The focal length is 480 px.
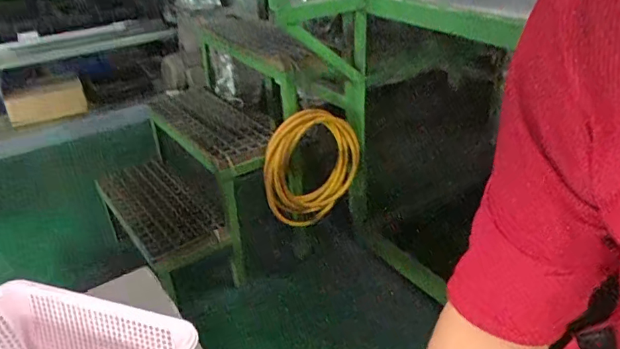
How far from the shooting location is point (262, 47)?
53.27 inches

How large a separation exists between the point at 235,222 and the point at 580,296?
1.356 m

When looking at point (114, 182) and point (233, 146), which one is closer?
point (233, 146)

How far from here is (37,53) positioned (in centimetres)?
226.3

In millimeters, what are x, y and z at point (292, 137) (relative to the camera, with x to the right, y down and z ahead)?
(-54, -118, 1504)

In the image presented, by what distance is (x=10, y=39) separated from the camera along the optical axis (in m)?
2.035

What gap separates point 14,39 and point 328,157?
4.850 feet

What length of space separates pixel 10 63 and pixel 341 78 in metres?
1.608

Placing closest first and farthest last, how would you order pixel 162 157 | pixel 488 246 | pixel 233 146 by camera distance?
pixel 488 246
pixel 233 146
pixel 162 157

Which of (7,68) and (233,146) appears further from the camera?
(7,68)

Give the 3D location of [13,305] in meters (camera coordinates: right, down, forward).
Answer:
(-0.401, 0.178, 0.645)

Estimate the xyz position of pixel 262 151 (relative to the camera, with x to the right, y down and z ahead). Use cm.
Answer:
(-15.3, -7.4, 152.1)

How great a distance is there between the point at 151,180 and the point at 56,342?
1.034 meters

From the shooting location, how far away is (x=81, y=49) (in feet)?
8.145

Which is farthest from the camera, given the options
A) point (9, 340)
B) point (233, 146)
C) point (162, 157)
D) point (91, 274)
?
point (91, 274)

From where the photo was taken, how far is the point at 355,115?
177.3 centimetres

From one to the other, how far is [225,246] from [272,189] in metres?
0.253

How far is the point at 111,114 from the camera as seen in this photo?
2706 mm

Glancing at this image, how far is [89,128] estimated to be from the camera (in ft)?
8.580

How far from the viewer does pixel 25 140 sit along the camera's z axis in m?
2.368

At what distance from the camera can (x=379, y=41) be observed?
1756 millimetres

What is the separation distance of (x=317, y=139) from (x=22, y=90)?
1844mm

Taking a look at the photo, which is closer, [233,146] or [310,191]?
[233,146]
